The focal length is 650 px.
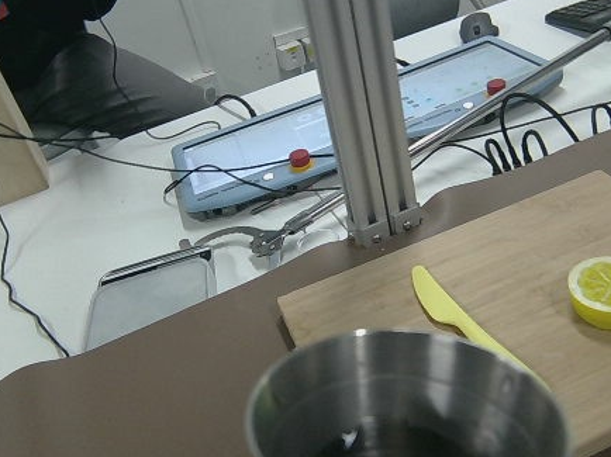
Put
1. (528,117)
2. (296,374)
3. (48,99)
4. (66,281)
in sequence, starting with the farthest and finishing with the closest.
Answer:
(48,99) > (528,117) > (66,281) > (296,374)

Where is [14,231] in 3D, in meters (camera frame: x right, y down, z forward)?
(-0.448, 0.004, 1.030)

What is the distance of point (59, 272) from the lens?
90.7 centimetres

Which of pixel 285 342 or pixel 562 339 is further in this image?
pixel 285 342

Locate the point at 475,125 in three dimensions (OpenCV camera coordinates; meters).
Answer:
(0.242, -0.147, 0.922)

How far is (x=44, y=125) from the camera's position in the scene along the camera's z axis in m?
1.408

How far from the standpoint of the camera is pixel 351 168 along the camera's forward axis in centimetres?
56.9

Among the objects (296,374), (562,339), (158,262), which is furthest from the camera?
(158,262)

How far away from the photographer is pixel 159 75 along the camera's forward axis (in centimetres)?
138.1

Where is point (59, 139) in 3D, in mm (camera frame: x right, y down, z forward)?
(-473, -171, 1280)

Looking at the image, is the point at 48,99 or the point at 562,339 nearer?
the point at 562,339

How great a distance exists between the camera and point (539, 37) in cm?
118.7

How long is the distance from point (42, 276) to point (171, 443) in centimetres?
50.3

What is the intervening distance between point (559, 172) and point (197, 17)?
195.4 centimetres

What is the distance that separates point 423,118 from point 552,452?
0.769 meters

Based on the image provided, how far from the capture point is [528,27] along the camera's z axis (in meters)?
1.241

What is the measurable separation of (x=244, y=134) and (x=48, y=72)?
1.907 feet

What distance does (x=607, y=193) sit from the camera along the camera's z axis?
1.896ft

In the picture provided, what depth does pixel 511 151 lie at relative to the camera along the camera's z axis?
77.9 centimetres

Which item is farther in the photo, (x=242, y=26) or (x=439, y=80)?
(x=242, y=26)

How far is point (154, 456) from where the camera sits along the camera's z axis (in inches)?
18.93

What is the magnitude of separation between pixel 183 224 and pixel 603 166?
0.552 metres

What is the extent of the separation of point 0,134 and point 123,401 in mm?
694
